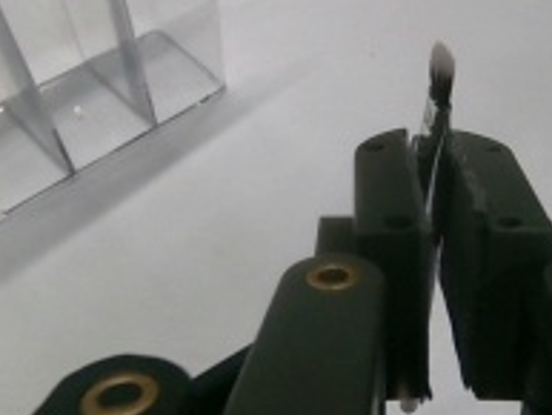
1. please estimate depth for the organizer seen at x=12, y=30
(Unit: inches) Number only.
8.8
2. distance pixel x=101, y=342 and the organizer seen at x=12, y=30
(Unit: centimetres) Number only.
11.0
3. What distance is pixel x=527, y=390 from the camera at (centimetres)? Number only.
8.3
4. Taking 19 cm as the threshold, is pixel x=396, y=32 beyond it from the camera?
Yes.
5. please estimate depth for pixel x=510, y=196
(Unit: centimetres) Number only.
9.1
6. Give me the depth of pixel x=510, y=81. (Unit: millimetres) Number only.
321
